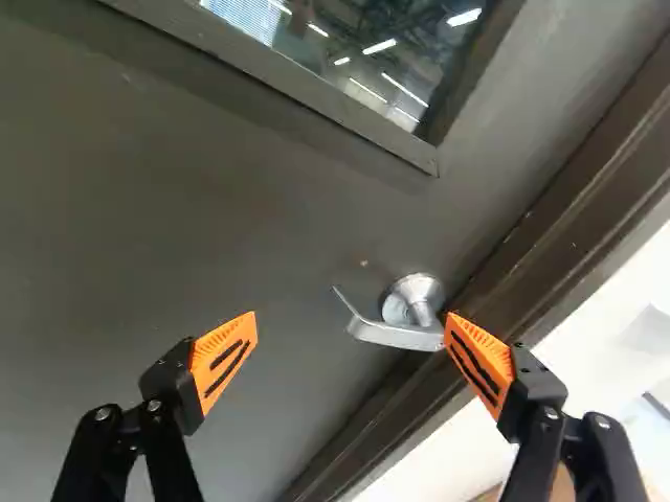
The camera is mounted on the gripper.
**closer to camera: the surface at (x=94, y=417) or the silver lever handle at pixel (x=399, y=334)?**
Pretty sure it's the surface at (x=94, y=417).

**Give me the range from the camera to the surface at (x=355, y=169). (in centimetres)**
The depth is 21.5 cm.

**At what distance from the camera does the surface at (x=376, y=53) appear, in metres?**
The depth is 0.187 m.

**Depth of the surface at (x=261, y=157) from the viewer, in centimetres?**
19.4 cm or so.

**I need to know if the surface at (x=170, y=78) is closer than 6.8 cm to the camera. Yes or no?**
no

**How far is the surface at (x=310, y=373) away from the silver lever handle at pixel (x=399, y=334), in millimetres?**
My estimate is 174 mm.

